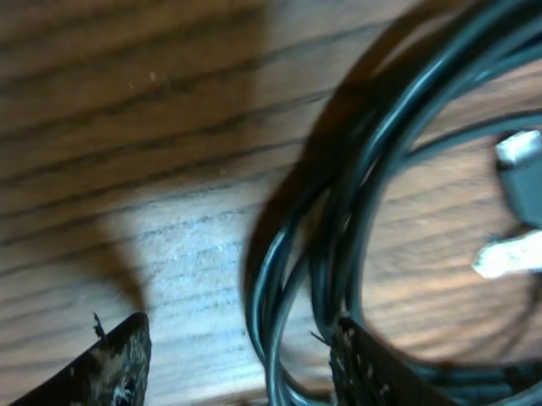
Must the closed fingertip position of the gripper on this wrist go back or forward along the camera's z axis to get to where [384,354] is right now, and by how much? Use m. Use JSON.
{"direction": "back", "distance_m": 0.022}

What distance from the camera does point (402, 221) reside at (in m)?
0.105

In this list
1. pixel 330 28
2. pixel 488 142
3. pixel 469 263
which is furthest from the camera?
pixel 469 263

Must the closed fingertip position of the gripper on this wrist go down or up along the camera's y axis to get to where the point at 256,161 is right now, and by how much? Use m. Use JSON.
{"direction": "up", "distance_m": 0.044}

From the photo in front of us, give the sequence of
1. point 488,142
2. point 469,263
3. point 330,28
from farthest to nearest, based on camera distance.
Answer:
point 469,263 → point 488,142 → point 330,28

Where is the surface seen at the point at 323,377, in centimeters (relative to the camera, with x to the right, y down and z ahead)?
(1.8, 6.0, 12.8)

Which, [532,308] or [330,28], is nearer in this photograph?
[330,28]

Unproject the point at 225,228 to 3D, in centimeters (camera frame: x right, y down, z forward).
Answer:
(-1.2, 0.6, 9.3)

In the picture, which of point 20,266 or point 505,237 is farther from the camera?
point 505,237

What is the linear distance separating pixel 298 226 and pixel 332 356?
0.114 feet

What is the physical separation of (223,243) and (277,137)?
0.102 ft

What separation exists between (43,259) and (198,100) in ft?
0.181

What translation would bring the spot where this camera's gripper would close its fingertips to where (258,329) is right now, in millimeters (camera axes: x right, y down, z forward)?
(4, 3, 11)

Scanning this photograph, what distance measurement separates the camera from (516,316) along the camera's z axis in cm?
13.9

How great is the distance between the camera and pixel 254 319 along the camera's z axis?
0.104m

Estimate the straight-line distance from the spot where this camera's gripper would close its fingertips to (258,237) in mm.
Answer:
25

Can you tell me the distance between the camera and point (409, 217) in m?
0.105

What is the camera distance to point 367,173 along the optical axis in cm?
8.8

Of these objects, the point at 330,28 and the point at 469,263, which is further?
the point at 469,263

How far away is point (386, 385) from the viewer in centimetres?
6.3

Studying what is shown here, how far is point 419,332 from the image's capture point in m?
0.131

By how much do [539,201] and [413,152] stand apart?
4.0 cm

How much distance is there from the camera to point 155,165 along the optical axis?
0.081 meters

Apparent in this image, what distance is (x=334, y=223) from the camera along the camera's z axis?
9.2 cm

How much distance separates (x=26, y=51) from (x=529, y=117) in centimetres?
11.1

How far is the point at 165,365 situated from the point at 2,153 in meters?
0.076

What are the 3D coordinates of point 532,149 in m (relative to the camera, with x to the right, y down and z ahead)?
(0.066, -0.014, 0.097)
